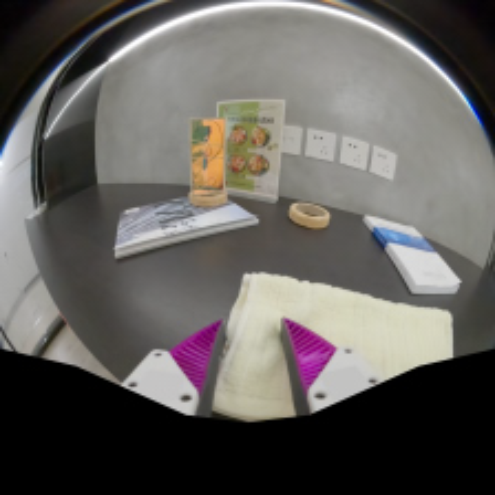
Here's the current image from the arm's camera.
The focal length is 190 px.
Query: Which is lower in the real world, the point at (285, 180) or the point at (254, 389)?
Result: The point at (254, 389)
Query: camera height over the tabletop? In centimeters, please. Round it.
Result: 18 centimeters
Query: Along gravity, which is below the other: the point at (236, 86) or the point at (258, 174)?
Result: The point at (258, 174)
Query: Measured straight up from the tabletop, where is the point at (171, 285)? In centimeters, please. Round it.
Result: 0 centimeters
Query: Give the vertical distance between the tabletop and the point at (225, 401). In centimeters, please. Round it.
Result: 2 centimeters
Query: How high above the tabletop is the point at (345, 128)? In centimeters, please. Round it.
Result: 26 centimeters
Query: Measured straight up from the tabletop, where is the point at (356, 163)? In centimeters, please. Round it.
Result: 16 centimeters
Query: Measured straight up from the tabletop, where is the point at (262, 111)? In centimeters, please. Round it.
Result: 27 centimeters
